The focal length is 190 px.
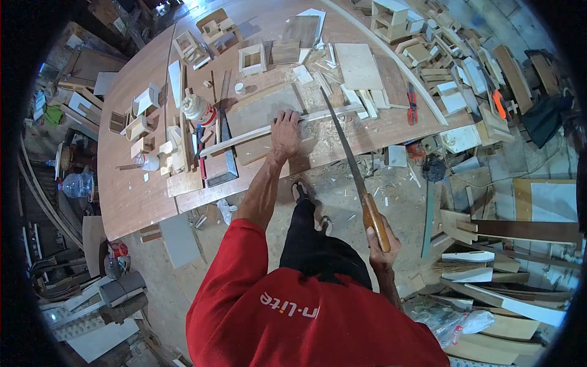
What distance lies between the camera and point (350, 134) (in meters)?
0.541

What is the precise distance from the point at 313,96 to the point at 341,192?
2.723 ft

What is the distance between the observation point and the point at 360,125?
1.766 ft

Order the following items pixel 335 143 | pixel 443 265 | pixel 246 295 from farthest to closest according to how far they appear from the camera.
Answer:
1. pixel 443 265
2. pixel 335 143
3. pixel 246 295

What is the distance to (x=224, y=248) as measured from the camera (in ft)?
1.009

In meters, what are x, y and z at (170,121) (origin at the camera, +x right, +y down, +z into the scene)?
(-0.548, -0.283, 0.595)

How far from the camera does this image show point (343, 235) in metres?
1.287

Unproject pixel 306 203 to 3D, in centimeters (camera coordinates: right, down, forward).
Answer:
(1.3, 8.0, 114.4)

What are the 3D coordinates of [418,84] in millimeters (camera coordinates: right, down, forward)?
(420, -385, 517)

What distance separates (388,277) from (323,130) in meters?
0.443

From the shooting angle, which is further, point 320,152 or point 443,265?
point 443,265

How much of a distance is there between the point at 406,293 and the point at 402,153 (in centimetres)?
116.8

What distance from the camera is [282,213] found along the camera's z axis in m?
1.316

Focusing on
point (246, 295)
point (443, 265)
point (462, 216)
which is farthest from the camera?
point (443, 265)

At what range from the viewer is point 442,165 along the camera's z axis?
47.03 inches

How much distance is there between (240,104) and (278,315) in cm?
58.6

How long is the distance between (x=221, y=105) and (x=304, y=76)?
0.990 feet

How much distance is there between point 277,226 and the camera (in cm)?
134.0

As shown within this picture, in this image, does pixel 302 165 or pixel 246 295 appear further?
pixel 302 165

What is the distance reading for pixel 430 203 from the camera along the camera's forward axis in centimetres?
124.6

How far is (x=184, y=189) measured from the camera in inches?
22.66

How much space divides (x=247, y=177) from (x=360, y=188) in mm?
338

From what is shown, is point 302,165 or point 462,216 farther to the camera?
point 462,216
